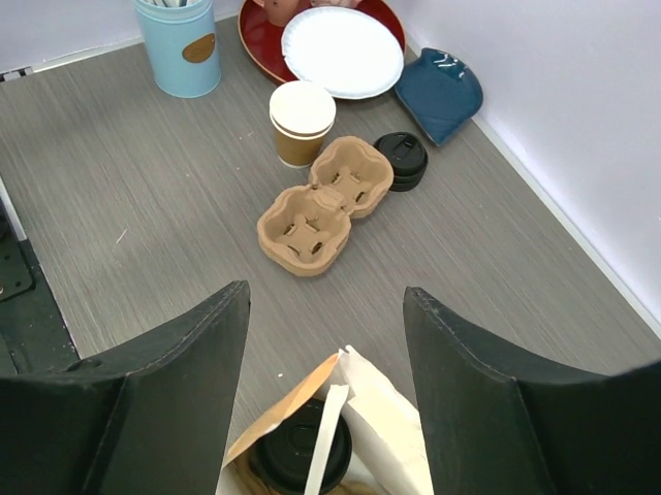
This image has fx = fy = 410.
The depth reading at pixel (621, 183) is 594 mm.
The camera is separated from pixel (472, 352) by 85 mm.
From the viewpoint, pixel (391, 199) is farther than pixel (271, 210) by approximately 116 mm.
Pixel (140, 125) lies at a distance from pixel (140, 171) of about 83 mm.
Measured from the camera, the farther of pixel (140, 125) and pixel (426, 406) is pixel (140, 125).
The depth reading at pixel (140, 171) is 579 mm.
